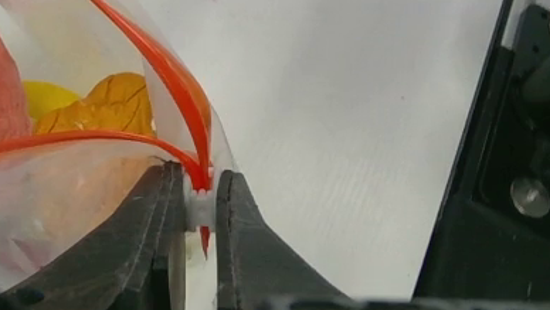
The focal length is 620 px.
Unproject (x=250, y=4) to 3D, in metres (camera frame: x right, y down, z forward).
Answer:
(-0.019, -0.112, 0.452)

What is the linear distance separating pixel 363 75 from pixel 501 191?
124mm

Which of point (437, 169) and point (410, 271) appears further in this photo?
point (437, 169)

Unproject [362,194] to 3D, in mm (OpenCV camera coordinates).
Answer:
(57, 26, 417)

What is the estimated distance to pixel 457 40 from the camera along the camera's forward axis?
19.53 inches

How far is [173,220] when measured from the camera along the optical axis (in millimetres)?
109

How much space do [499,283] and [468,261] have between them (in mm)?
24

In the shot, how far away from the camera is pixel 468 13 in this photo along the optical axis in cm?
51.2

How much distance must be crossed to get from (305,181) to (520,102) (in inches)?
7.18

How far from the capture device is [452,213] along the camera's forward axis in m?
0.428

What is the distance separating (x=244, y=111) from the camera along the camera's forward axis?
415mm

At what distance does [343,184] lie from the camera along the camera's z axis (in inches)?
16.35

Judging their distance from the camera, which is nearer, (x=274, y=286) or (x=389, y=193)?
(x=274, y=286)

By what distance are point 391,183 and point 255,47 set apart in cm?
13.4

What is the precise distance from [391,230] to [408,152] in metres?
0.061

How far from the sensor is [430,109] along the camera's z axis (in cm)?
46.1

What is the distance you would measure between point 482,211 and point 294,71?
0.161 metres

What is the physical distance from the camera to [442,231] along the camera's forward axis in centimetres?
42.3

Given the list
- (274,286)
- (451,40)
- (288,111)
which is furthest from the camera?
(451,40)

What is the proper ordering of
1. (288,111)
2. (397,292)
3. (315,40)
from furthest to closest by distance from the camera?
(315,40) > (288,111) > (397,292)

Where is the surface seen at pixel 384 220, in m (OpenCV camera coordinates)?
(0.071, 0.042, 0.414)

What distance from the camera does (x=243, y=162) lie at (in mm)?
400
